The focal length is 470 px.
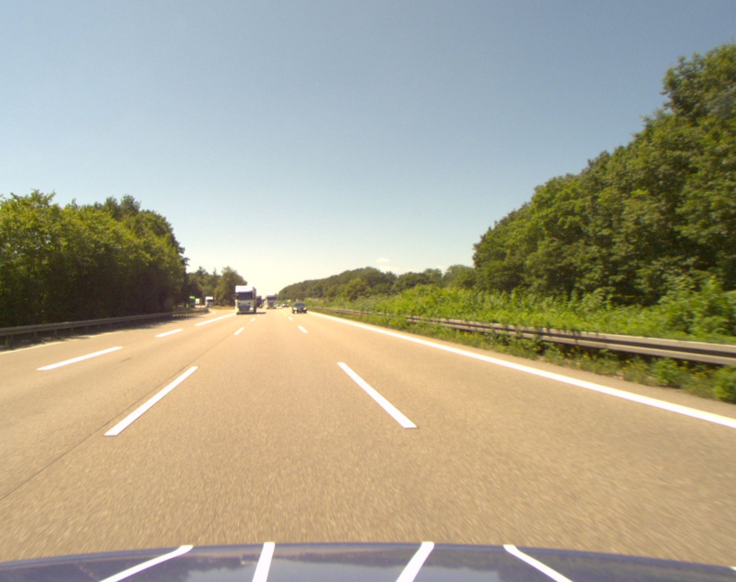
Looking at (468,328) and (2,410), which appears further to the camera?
(468,328)

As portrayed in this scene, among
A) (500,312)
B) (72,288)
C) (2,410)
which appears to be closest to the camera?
(2,410)

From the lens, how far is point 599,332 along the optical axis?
11.4 meters

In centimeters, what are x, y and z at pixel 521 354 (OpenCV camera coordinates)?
(364, 164, 1288)

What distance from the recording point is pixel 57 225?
24.7 m

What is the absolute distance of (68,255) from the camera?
25120 millimetres

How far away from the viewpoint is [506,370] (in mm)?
11167

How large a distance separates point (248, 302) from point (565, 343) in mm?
54316

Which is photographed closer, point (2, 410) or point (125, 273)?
point (2, 410)

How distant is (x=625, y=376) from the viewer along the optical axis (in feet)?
32.4

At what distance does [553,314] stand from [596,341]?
382 centimetres

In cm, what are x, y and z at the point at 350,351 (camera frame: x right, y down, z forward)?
(-73, 195, 1505)

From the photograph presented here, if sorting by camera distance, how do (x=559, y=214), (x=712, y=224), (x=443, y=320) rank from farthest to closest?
(x=559, y=214) > (x=712, y=224) > (x=443, y=320)

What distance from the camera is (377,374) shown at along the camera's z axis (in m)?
10.4

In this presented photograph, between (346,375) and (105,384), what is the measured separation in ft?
17.5

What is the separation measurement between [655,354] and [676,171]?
36.6 meters

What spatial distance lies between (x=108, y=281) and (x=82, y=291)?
3614 mm

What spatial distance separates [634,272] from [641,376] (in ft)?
159

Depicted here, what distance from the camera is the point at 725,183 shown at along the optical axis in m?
34.7

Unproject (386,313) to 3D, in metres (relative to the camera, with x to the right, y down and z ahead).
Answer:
(0.74, 1.38, 28.85)

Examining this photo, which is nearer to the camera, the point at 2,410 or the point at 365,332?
the point at 2,410

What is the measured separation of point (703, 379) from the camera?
8719 millimetres

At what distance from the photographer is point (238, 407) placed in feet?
23.5
